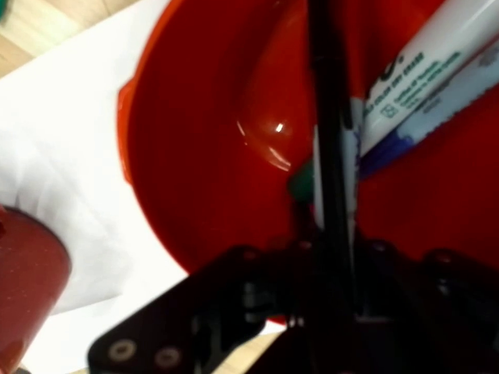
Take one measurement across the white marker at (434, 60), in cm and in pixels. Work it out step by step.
Physical size ≈ 1.6 cm
Edge pixels: (414, 37), (449, 77)
Apparent size = sqrt((449 - 414)^2 + (77 - 37)^2) = 53 px
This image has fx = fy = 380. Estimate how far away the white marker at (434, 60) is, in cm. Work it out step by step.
Depth = focal length * physical size / apparent size = 380 * 1.6 / 53 = 11.5 cm
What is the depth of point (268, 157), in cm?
18.5
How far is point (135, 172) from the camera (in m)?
0.119
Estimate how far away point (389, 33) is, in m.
0.159
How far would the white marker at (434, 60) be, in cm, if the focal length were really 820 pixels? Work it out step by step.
Depth = focal length * physical size / apparent size = 820 * 1.6 / 53 = 24.8 cm
